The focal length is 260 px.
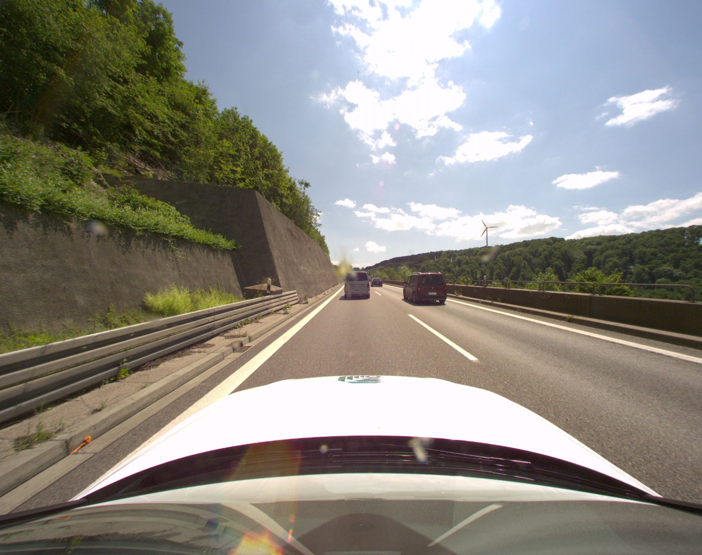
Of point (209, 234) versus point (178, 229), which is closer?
point (178, 229)

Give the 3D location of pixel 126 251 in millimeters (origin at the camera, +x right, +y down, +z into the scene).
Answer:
(-5411, -576, 6195)

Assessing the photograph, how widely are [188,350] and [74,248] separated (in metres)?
2.90

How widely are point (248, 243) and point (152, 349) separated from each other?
8824 mm

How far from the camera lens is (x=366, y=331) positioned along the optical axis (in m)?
7.37

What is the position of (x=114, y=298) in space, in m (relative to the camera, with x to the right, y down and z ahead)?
(-5.02, 0.47, 5.47)

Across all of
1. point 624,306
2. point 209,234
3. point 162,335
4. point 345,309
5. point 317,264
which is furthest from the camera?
point 317,264

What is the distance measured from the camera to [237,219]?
12.5 m

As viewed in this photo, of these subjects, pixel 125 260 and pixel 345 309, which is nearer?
pixel 125 260

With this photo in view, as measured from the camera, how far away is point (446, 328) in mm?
7847

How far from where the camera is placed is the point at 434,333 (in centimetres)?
719

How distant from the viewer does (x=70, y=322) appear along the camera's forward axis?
4.54 m

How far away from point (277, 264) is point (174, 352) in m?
8.31

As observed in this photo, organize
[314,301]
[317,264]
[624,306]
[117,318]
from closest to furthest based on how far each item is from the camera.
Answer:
[117,318]
[624,306]
[314,301]
[317,264]

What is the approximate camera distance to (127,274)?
6.02 m

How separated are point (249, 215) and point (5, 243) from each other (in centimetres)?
903

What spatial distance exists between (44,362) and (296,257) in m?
15.7

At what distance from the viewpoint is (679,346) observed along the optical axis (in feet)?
18.2

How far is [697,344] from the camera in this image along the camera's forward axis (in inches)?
211

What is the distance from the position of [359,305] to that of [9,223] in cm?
1194

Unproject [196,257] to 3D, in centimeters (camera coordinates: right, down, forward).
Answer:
(-544, -64, 897)

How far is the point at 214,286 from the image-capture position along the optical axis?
9.43 metres

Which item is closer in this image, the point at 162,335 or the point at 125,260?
the point at 162,335
